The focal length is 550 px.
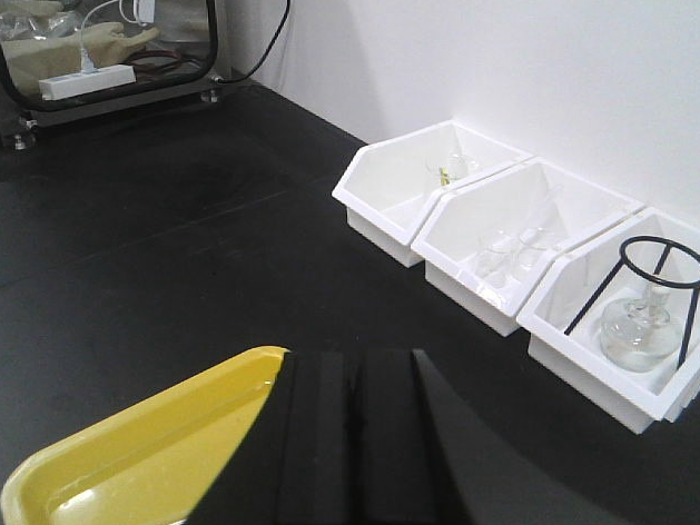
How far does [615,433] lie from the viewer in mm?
534

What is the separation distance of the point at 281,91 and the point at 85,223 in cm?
56.5

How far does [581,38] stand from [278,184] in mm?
478

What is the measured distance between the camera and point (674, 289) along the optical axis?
0.536 meters

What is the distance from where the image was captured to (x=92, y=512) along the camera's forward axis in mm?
454

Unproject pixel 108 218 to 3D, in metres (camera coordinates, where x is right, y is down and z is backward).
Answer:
(-0.345, -0.063, -0.790)

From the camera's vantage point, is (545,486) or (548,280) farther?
(548,280)

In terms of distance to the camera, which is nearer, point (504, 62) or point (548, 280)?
point (548, 280)

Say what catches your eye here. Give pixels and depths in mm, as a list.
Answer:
- white power strip (87, 80): 1021 mm

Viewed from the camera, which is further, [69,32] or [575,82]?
[69,32]

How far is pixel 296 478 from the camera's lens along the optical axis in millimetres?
81

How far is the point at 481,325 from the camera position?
0.642 m

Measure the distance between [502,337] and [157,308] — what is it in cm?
39.9

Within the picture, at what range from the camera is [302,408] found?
0.329 ft

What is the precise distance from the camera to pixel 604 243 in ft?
1.941

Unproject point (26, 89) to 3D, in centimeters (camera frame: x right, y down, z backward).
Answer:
(-56.7, -30.4, -96.3)

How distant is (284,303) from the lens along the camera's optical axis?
0.661 m

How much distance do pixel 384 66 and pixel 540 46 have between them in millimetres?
297
